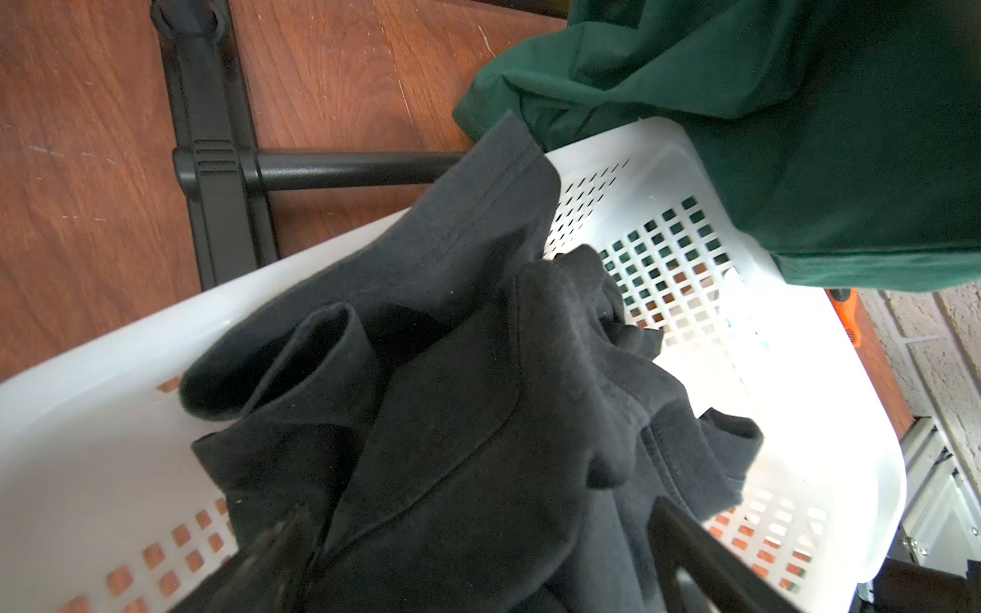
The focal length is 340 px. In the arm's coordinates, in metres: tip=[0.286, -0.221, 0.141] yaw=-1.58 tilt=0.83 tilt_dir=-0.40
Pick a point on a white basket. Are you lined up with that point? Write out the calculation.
White basket: pixel (652, 213)
Going straight down, the gripper lands at: (401, 464)
Error right in the image ≈ 0.155 m
Error up in the image ≈ 0.155 m
Image right, in the arm's axes = (cos(yaw), sin(yaw)) = (cos(-1.58), sin(-1.58)) = (-0.009, -1.000)
Image up, in the arm's axes = (-sin(yaw), cos(yaw)) = (1.000, -0.009)
Move = error right * image right + error up * image up = 0.155 * (-0.009, -1.000) + 0.155 * (1.000, -0.009) = (0.154, -0.156) m
Goal = tip + move = (0.286, -0.221) + (0.154, -0.156) = (0.440, -0.377) m
Distance to move = sqrt(0.154^2 + (-0.156)^2) = 0.219 m
Lined up (within 0.02 m)? 0.219 >= 0.02, so no
